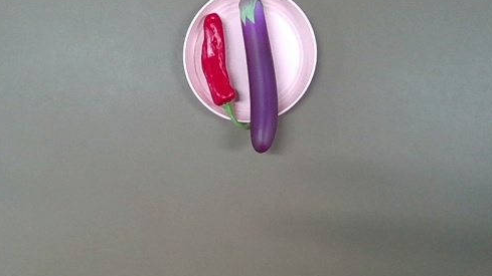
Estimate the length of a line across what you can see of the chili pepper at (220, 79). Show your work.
True size ≈ 15.8 cm
Opposite edges: (205, 18), (232, 122)
Size in the image = √((232 − 205)² + (122 − 18)²) = 107 px
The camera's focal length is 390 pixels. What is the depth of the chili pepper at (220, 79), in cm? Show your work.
Depth = focal length × true size ÷ size in the image = 390 × 15.8 ÷ 107 = 57.6 cm
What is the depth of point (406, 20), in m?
0.58
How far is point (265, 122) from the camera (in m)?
0.56
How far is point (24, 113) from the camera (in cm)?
64.4
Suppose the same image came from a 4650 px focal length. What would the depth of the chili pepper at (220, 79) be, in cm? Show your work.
Depth = focal length × true size ÷ size in the image = 4650 × 15.8 ÷ 107 = 686.6 cm
